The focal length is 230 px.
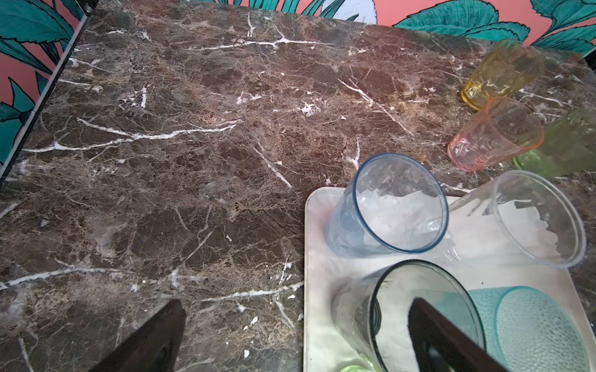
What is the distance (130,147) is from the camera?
1.065 feet

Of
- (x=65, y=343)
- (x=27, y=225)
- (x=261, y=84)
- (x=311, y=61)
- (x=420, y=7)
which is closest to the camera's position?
(x=65, y=343)

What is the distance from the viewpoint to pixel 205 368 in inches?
9.78

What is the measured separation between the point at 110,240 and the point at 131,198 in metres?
0.052

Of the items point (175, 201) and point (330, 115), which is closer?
point (175, 201)

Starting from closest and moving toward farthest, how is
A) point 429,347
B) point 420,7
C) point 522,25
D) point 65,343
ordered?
point 429,347 < point 65,343 < point 420,7 < point 522,25

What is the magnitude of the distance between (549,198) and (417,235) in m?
0.143

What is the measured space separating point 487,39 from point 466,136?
381mm

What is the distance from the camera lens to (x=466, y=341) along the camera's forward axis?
2.79 inches

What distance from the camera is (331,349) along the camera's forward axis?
0.269 meters

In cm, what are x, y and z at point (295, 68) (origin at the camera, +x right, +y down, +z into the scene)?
(-0.5, -20.7, 42.7)

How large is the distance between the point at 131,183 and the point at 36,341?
176 millimetres

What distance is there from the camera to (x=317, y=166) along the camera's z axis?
0.357 metres

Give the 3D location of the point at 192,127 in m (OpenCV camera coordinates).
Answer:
(-0.165, -0.085, 0.351)

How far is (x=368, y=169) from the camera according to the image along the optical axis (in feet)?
0.671

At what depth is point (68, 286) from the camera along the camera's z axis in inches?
10.08

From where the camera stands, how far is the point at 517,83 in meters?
0.389

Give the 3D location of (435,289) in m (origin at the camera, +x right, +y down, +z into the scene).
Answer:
(0.109, 0.076, 0.185)

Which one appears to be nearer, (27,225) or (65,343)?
(65,343)

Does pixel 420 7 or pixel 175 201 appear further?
pixel 420 7

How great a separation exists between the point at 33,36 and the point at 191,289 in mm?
475

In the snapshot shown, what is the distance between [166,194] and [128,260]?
84 mm

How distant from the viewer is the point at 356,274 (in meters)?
0.303
